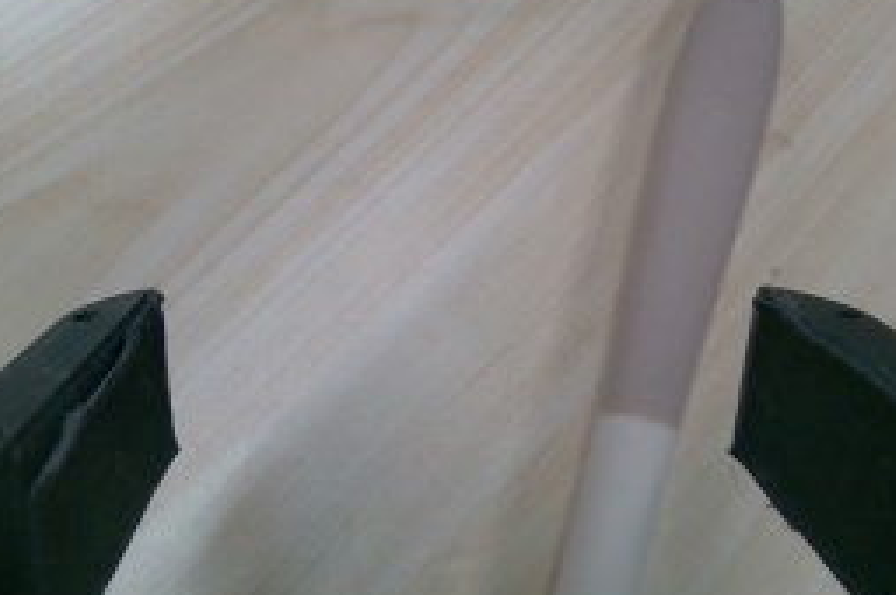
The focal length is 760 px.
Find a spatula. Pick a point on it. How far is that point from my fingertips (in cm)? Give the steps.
Where the fingertips would meet: at (446, 334), depth ~ 11.4 cm
Spatula: at (670, 299), depth ~ 16.8 cm
Ahead = object depth - fingertip depth = 16.8 - 11.4 = 5.4 cm
Right of the fingertips ~ 5.4 cm
Down from the fingertips ~ -0.4 cm
Total distance = sqrt(ahead**2 + right**2 + down**2) = sqrt(5.4**2 + 5.4**2 + (-0.4)**2) = 7.6 cm
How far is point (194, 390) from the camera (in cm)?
15.3
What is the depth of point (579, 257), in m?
0.171
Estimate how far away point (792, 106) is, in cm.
19.2
